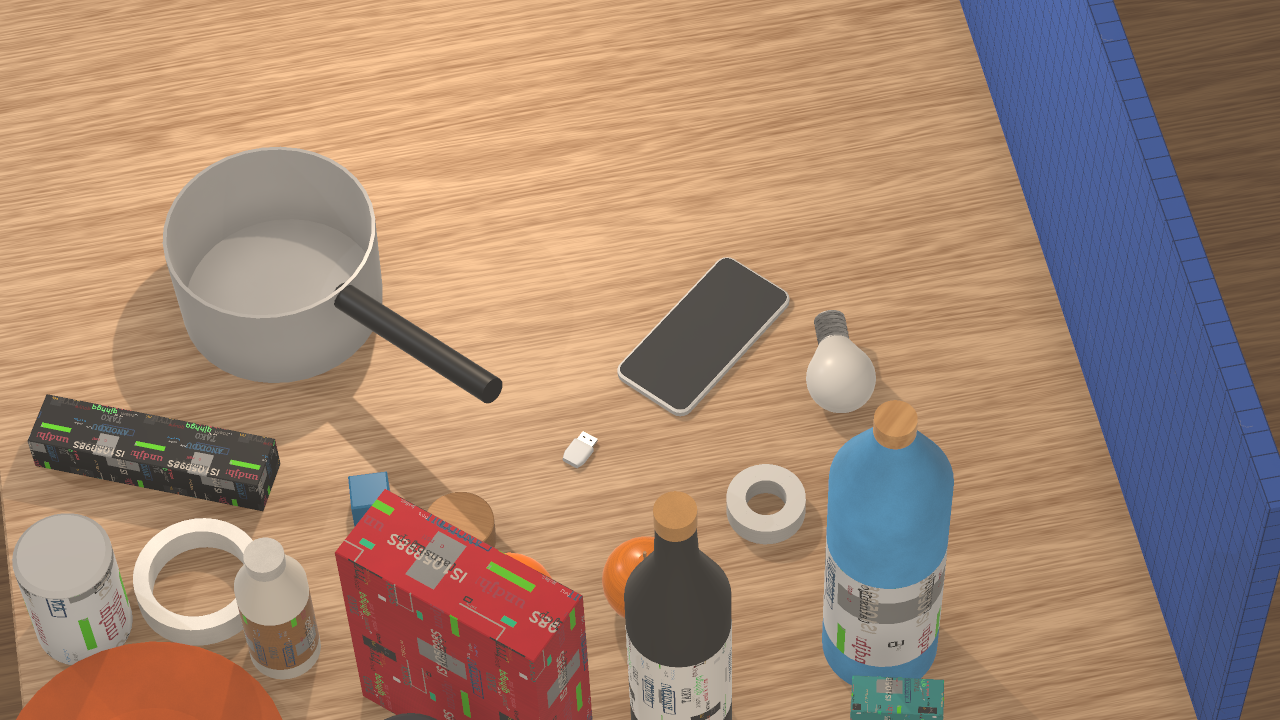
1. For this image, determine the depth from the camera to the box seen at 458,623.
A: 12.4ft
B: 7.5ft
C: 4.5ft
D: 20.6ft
B
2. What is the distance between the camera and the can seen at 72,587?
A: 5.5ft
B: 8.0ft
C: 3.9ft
B
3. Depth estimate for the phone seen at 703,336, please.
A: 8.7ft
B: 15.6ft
A
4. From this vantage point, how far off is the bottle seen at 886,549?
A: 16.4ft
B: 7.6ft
B
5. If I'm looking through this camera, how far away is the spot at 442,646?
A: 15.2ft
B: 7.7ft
B
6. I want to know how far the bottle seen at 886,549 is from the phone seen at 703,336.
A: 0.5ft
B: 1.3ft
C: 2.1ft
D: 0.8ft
B
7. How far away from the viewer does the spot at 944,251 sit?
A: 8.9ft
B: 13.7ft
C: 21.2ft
A
